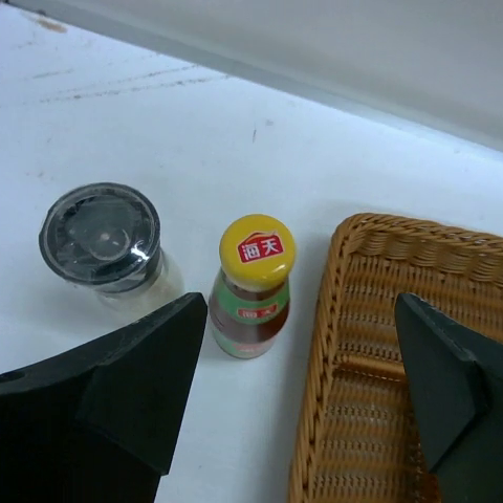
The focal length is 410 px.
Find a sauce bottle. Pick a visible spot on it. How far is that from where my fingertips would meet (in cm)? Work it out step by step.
Where the fingertips would meet: pixel (298, 302), depth: about 14.9 cm
Sauce bottle: pixel (248, 304), depth: about 20.2 cm
Forward = object depth - fingertip depth = 20.2 - 14.9 = 5.3 cm
Right of the fingertips: about -2.6 cm
Down from the fingertips: about 0.7 cm
Straight-line distance = sqrt(forward^2 + right^2 + down^2) = sqrt(5.3^2 + (-2.6)^2 + 0.7^2) = 5.9 cm
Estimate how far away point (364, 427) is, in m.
0.33
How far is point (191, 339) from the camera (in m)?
0.14
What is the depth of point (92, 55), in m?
0.42
